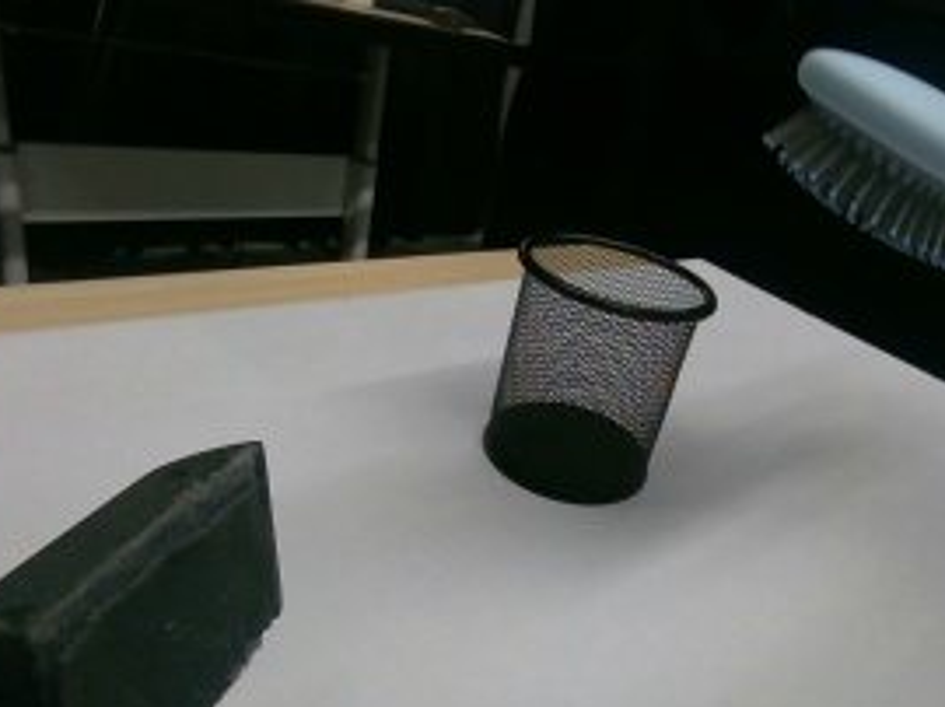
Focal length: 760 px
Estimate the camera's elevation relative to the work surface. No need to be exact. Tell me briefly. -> The camera is at 204 mm.
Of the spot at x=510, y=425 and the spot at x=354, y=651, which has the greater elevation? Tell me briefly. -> It's the spot at x=510, y=425.
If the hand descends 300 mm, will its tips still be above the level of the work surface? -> no
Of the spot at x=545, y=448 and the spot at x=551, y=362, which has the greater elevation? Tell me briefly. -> It's the spot at x=551, y=362.
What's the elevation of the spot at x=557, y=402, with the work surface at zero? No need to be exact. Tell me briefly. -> Its height is 47 mm.
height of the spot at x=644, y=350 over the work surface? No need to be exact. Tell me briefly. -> It's 81 mm up.
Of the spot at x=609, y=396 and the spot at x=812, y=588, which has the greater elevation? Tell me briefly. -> The spot at x=609, y=396 is higher.
